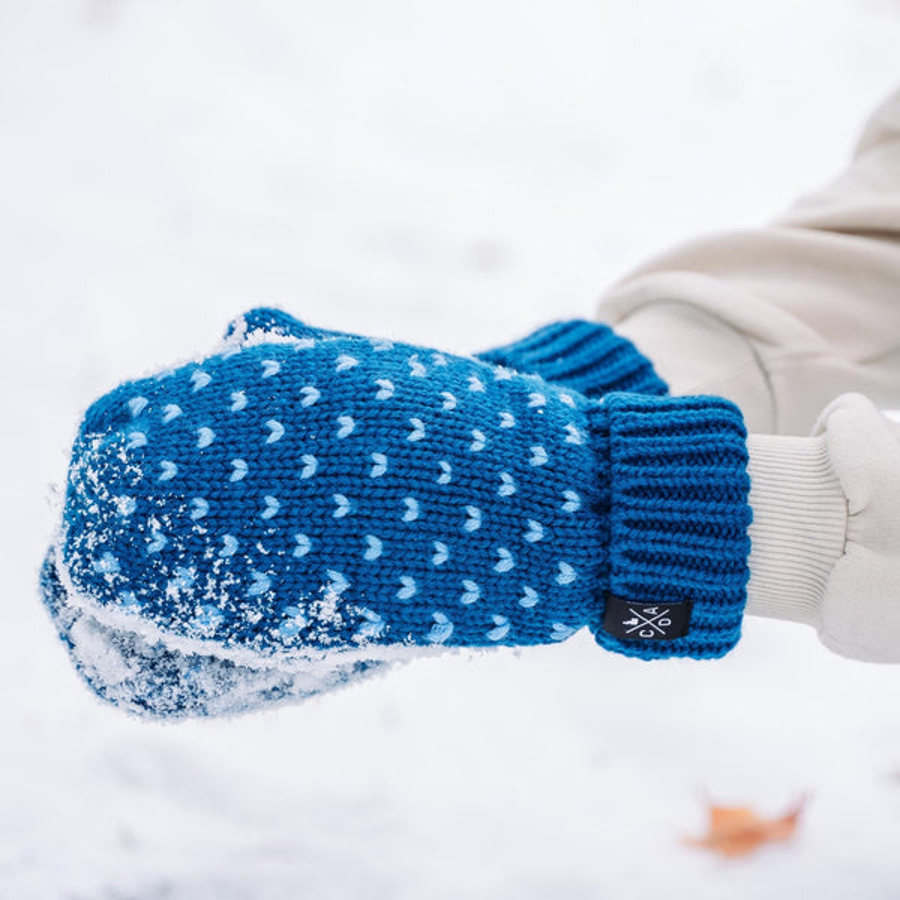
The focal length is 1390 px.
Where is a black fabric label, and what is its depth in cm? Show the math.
Location: (645, 620)
Edge pixels: (603, 617), (689, 621)
Apparent size = √((689 - 603)² + (621 - 617)²) = 86 px
Actual size ≈ 3.1 cm
Depth = focal length × actual size / apparent size = 1390 × 3.1 / 86 = 50.1 cm
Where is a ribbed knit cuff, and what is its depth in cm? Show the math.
Location: (675, 527)
Edge pixels: (672, 656), (678, 398)
Apparent size = √((678 - 672)² + (656 - 398)²) = 258 px
Actual size ≈ 9.1 cm
Depth = focal length × actual size / apparent size = 1390 × 9.1 / 258 = 49.0 cm
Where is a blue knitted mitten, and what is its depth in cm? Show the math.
Location: (384, 521)
Edge pixels: (60, 539), (744, 503)
Apparent size = √((744 - 60)² + (539 - 503)²) = 685 px
Actual size ≈ 23.7 cm
Depth = focal length × actual size / apparent size = 1390 × 23.7 / 685 = 48.1 cm
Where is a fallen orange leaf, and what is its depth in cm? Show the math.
Location: (744, 830)
Edge pixels: (684, 842), (798, 819)
Apparent size = √((798 - 684)² + (842 - 819)²) = 116 px
Actual size ≈ 5.4 cm
Depth = focal length × actual size / apparent size = 1390 × 5.4 / 116 = 64.7 cm
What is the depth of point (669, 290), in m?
0.635
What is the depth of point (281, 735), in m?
0.684
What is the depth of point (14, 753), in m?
0.661
